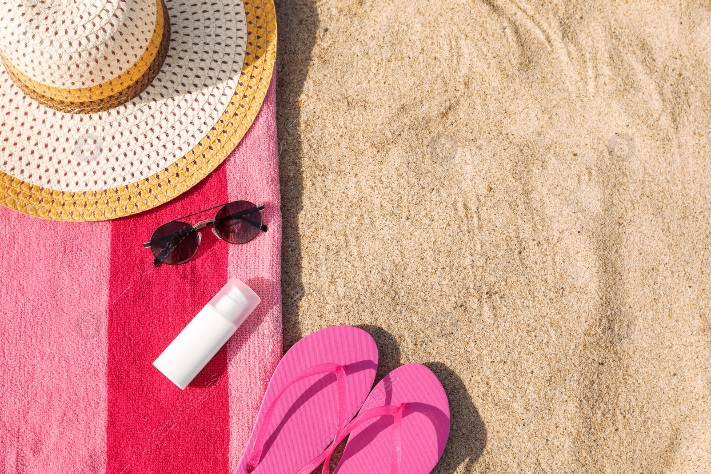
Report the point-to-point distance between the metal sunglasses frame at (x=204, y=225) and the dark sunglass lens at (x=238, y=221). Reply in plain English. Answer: About 4.0 cm, straight-line.
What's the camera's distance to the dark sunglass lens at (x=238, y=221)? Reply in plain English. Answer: Depth: 57.7 cm.
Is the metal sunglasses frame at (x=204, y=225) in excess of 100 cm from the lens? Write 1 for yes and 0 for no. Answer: 0
